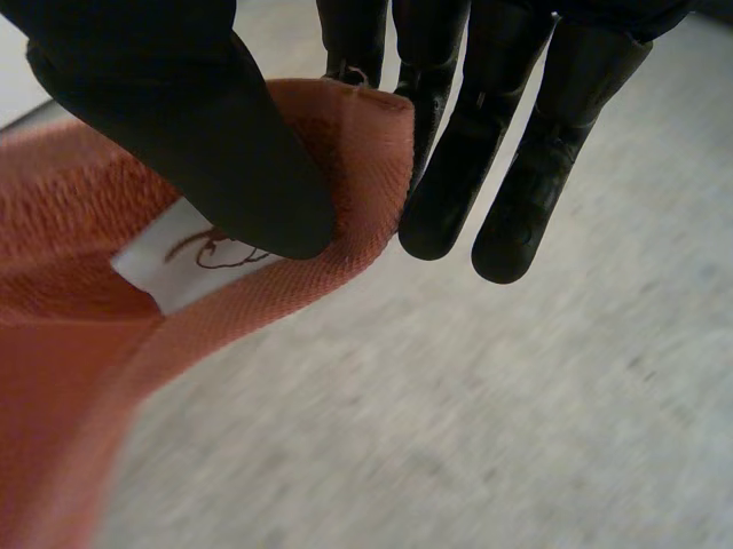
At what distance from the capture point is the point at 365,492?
516mm

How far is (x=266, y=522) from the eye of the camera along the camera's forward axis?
497 mm

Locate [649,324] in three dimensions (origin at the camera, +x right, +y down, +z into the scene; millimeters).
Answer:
(410, 76, 638)

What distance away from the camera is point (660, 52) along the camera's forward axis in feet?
3.165

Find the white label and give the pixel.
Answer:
(173,269)

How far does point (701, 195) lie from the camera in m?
0.763

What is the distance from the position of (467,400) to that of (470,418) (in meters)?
0.021

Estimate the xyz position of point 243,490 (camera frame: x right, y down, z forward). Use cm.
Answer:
(-13.6, 25.1, 51.2)

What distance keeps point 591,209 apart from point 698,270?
179 millimetres

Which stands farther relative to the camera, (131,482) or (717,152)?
(717,152)

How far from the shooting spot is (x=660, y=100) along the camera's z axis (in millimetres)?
883

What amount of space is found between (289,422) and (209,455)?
99 millimetres

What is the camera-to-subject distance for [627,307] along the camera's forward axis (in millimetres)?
651

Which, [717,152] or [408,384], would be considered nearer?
[408,384]

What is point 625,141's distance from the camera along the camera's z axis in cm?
82.3

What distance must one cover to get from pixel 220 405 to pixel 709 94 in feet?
3.515

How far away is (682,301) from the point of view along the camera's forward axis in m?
0.658

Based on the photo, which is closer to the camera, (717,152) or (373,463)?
(373,463)
